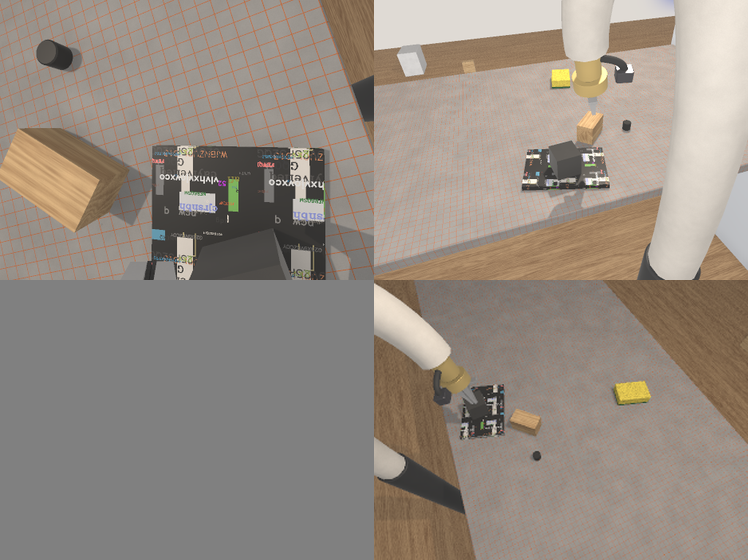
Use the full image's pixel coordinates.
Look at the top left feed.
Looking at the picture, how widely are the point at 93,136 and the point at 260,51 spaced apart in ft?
0.573

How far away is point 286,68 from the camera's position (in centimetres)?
22.7

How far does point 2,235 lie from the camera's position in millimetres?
300

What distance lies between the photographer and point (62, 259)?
0.283 m

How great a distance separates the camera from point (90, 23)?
0.266 metres

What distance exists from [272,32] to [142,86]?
12.4cm

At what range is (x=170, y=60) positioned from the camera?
24.9 centimetres

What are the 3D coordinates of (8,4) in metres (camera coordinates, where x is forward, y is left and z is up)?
(0.287, 0.196, 0.150)

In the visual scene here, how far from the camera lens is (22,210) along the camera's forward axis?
0.960ft

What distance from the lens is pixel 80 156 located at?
234 mm

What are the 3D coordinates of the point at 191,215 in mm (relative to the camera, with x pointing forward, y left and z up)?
(238, -4, -63)

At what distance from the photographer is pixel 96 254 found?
0.274 meters
